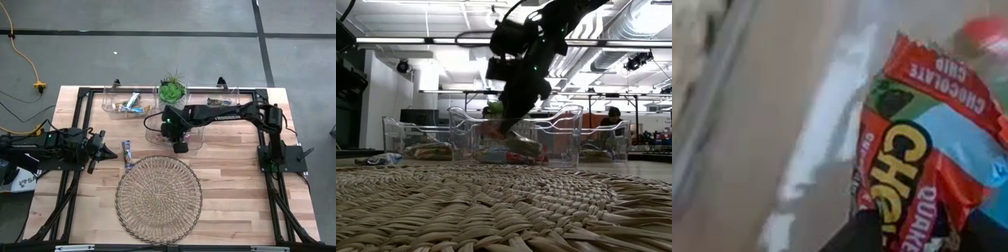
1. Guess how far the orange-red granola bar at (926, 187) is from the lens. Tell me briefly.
Looks like 10.0 cm.
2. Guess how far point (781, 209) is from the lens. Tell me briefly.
Around 17.4 cm.
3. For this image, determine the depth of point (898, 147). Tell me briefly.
About 10.3 cm.
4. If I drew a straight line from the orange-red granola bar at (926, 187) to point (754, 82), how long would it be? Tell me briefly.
Approximately 9.5 cm.
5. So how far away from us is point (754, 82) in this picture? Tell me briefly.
Roughly 18.0 cm from the viewpoint.
